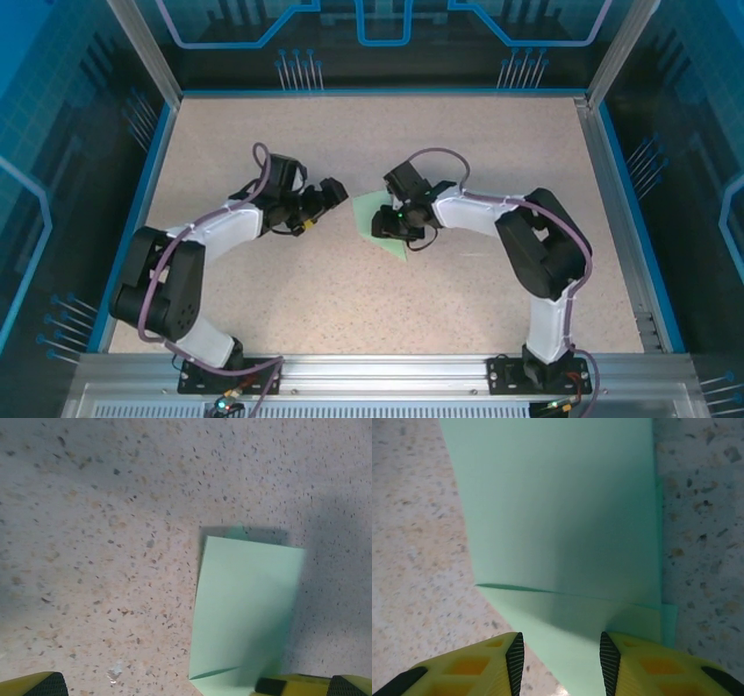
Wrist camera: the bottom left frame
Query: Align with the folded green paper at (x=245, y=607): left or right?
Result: right
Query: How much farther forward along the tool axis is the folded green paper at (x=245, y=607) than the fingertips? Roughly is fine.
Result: ~11 centimetres
